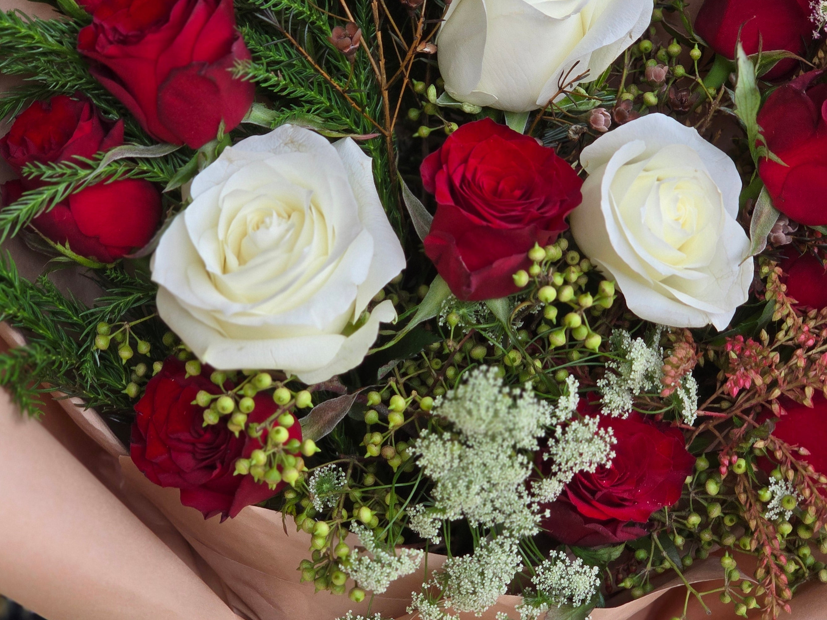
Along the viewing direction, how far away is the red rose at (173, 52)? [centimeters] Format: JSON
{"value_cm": 41.5}

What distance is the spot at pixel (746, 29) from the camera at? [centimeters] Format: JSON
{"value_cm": 46.6}

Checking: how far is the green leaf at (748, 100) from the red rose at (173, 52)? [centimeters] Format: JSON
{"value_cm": 19.8}

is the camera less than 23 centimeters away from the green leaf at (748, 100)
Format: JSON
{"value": false}

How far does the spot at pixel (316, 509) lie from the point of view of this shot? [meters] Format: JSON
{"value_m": 0.442}

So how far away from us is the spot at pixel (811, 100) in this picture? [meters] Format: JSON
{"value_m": 0.445}

